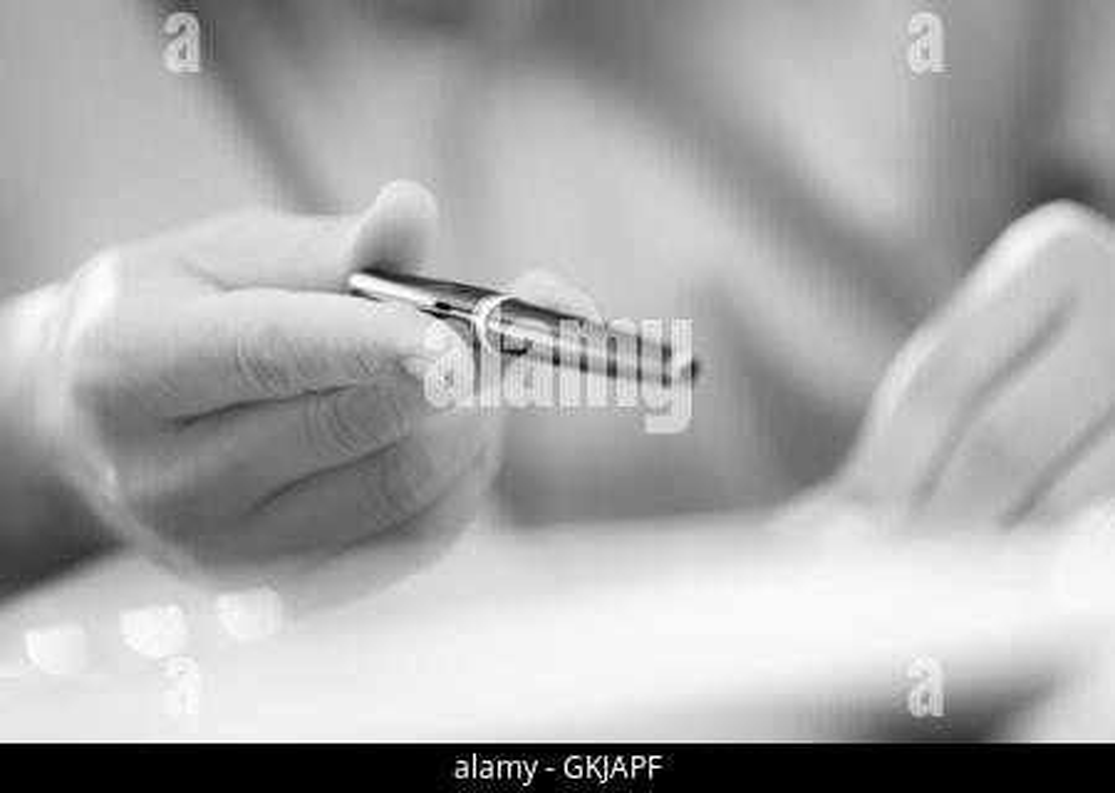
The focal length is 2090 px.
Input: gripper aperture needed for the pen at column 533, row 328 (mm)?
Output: 14 mm
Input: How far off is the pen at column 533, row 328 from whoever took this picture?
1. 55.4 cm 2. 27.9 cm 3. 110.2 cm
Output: 1. 55.4 cm
